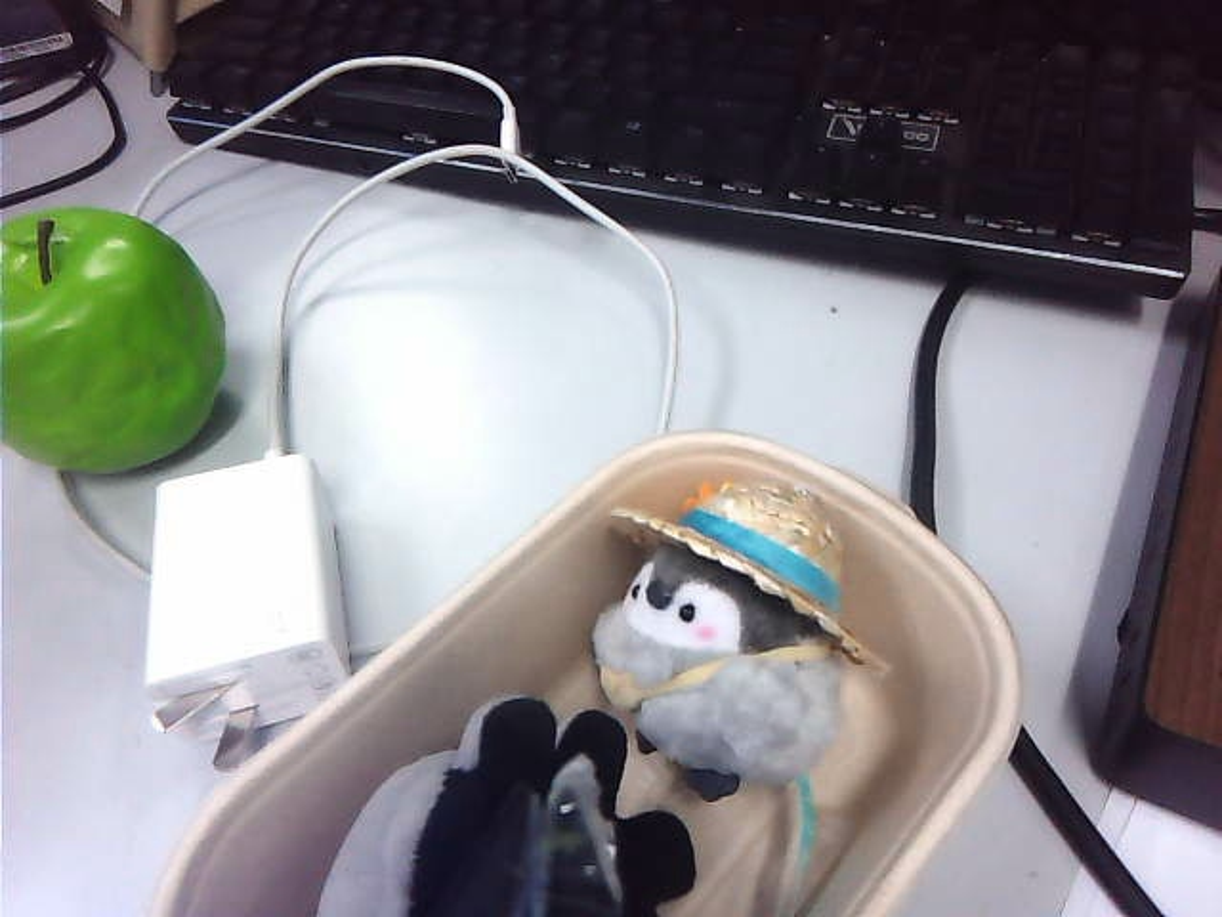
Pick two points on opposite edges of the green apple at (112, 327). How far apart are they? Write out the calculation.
Real size ≈ 7.9 cm
Opposite edges: (112, 213), (112, 470)
Apparent size = 470 - 213 = 257 px
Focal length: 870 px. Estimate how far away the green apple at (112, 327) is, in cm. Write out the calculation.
Depth = focal length × real size / apparent size = 870 × 7.9 / 257 = 26.7 cm
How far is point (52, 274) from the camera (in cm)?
25.2
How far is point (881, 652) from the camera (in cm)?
22.2
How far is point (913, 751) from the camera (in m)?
0.21
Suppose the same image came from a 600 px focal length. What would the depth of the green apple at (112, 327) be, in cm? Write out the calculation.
Depth = focal length × real size / apparent size = 600 × 7.9 / 257 = 18.4 cm
